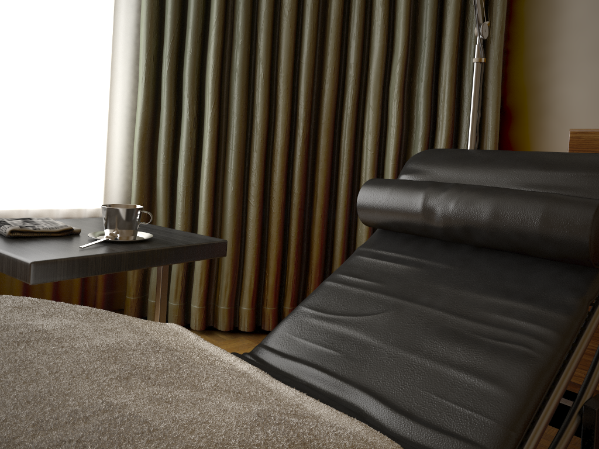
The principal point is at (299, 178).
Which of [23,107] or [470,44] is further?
[470,44]

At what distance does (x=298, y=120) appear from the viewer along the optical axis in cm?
215

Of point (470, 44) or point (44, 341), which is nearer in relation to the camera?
point (44, 341)

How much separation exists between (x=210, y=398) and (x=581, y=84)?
2.04 metres

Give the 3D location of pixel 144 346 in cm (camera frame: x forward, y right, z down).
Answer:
(68, -20, 22)

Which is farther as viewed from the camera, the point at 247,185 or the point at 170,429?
the point at 247,185

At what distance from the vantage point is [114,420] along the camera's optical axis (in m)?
0.42

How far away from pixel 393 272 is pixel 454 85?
115 centimetres

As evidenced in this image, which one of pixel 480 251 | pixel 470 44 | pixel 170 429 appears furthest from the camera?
pixel 470 44

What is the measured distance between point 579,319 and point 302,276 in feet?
4.74

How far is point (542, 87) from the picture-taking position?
2179 millimetres

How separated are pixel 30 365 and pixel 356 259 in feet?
2.88

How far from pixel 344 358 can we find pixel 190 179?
129 cm

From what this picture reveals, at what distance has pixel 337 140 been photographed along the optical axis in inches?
88.7

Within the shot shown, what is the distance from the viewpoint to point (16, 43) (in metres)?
1.92

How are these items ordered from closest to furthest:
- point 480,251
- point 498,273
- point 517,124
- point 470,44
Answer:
point 498,273 → point 480,251 → point 470,44 → point 517,124

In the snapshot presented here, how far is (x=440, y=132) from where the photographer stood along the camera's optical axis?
2.10m

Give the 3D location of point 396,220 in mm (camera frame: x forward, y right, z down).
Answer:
(1248, 234, 102)

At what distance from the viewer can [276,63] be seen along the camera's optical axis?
2.19 metres

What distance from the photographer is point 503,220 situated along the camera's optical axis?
1047 mm

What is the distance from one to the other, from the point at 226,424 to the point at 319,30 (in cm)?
194

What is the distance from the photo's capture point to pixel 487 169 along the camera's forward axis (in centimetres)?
127

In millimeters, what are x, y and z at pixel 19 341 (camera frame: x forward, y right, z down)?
(582, -316, 184)
